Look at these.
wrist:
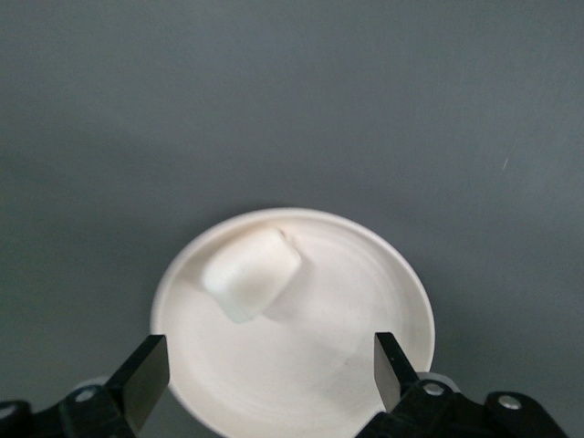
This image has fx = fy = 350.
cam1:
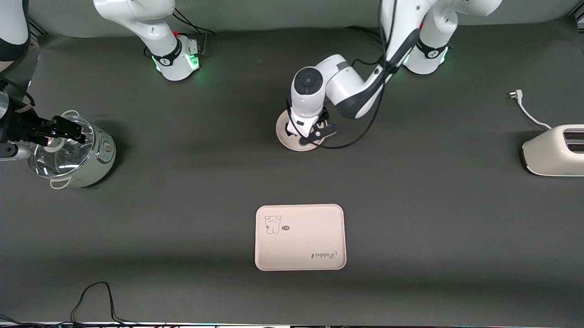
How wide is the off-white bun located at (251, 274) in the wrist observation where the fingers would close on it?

Around 6.4 cm

